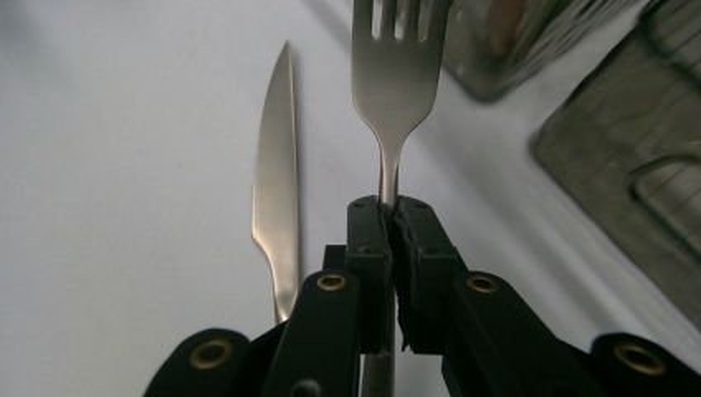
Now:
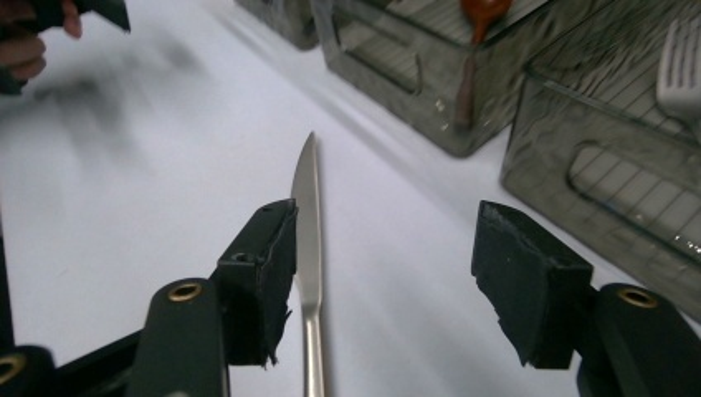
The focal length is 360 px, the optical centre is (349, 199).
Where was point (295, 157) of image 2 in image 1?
[264, 79]
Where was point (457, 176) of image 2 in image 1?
[476, 130]
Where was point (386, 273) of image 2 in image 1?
hidden
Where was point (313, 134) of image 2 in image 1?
[288, 46]
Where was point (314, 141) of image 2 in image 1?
[290, 56]
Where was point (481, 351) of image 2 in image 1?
hidden
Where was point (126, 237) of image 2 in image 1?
[47, 177]
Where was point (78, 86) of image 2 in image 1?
out of view
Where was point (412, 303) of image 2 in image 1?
hidden
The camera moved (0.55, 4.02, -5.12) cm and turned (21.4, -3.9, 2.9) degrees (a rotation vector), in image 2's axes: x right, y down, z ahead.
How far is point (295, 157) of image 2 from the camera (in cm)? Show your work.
In image 1: (264, 79)
Lens distortion: small
With the camera's turn undone = (264, 79) rotated by (-21.4, 3.9, -2.9) degrees = (291, 222)
Parallax in y = 222 − 157 = 65 px
Pixels from centre = 222 − 199 = 23 px
Depth = (focal length × move down − pixels from centre × move ahead) / parallax = (360 × 4.02 − 23 × (-5.12)) / 65 = (1447.2 − (-117.76)) / 65 = 1564.96 / 65 = 24.1 cm
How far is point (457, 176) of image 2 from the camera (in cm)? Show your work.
In image 1: (476, 130)
Lens distortion: small
With the camera's turn undone = (476, 130) rotated by (-21.4, 3.9, -2.9) degrees = (504, 259)
Parallax in y = 259 − 176 = 83 px
Pixels from centre = 259 − 199 = 60 px
Depth = (focal length × move down − pixels from centre × move ahead) / parallax = (360 × 4.02 − 60 × (-5.12)) / 83 = (1447.2 − (-307.2)) / 83 = 1754.4 / 83 = 21.1 cm
